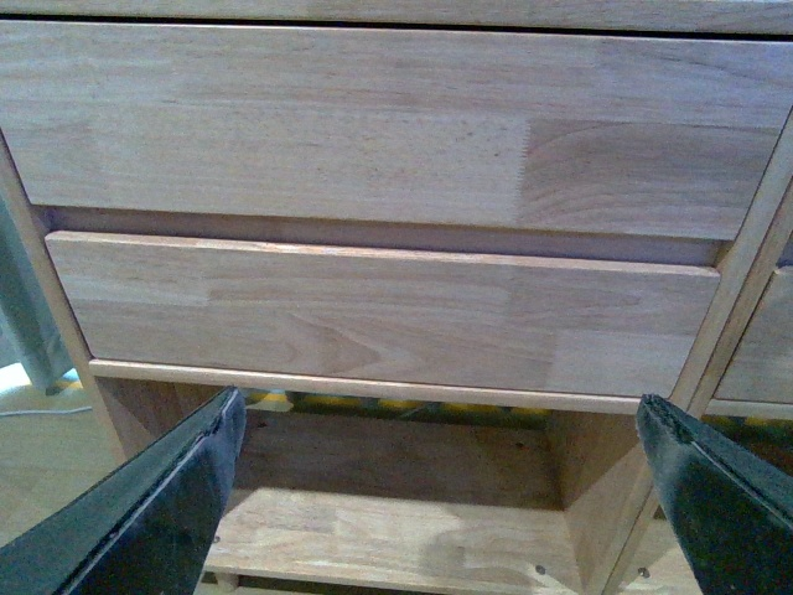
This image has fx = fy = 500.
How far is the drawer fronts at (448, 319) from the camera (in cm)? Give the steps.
Real span ≈ 54.1 cm
Edges: (70, 299), (694, 333)
Span in pixels = sqrt((694 - 70)^2 + (333 - 299)^2) = 625 px
Depth = focal length * real span / span in pixels = 500 * 54.1 / 625 = 43.3 cm
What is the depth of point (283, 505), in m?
0.729
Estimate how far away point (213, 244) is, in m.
0.401
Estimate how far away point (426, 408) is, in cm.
91.4
